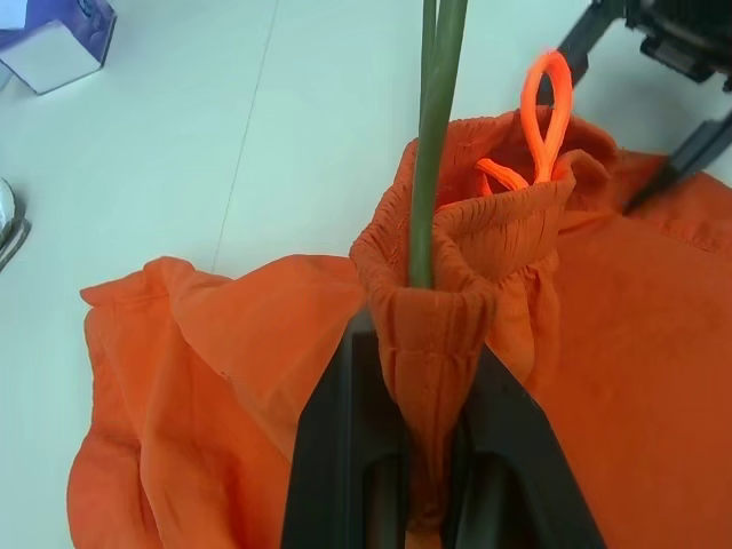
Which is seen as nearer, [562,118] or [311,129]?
[562,118]

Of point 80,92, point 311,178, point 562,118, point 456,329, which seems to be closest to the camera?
point 456,329

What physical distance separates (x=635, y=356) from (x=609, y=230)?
0.201 feet

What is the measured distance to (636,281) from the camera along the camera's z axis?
0.192m

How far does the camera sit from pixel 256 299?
0.202 metres

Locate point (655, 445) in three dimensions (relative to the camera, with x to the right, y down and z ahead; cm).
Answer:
(10.5, 6.1, 16.2)

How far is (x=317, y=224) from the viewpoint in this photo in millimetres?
295

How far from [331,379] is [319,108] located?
324 millimetres

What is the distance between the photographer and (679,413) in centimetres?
16.5

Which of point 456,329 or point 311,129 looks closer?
point 456,329

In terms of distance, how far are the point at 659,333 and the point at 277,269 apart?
16.7 centimetres

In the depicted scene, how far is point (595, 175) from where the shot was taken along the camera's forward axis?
0.201 metres

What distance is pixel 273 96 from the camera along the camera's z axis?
0.380 metres

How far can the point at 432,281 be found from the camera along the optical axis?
0.233 ft

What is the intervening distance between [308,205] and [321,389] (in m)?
0.251

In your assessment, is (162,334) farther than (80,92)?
No

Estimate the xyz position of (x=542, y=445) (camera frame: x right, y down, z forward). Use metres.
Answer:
(0.023, 0.022, 0.058)

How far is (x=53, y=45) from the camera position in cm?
49.2

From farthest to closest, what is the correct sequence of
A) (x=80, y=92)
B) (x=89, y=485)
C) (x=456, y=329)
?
(x=80, y=92)
(x=89, y=485)
(x=456, y=329)

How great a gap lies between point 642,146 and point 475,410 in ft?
0.792

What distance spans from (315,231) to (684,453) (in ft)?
0.715

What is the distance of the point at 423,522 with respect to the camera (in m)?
0.068

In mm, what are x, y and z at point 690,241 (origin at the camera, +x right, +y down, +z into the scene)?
(143, -16, 199)
